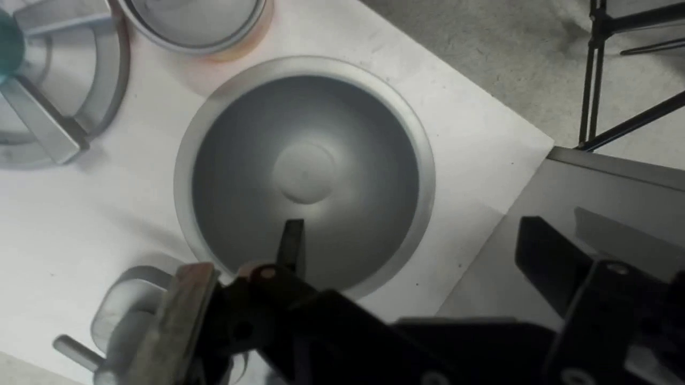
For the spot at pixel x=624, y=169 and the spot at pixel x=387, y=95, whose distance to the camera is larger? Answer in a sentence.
The spot at pixel x=387, y=95 is more distant.
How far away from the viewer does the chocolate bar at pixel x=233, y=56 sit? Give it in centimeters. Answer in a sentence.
I can't spot any chocolate bar.
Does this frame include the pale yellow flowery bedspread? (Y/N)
N
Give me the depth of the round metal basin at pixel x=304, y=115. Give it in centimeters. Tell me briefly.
About 26.7 cm from the camera.
